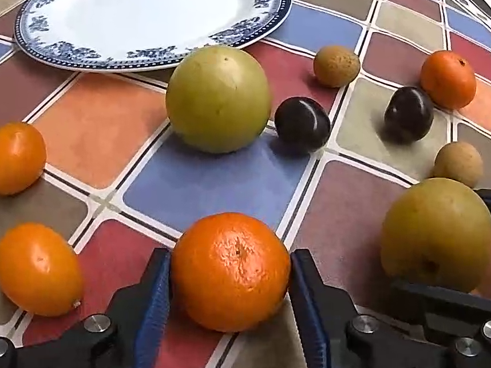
the green fruit at (217, 99) real width: 1.8 inches
the green fruit at (217, 99) depth value: 5.6 inches
viewer distance to the yellow-green fruit at (436, 230): 4.1 inches
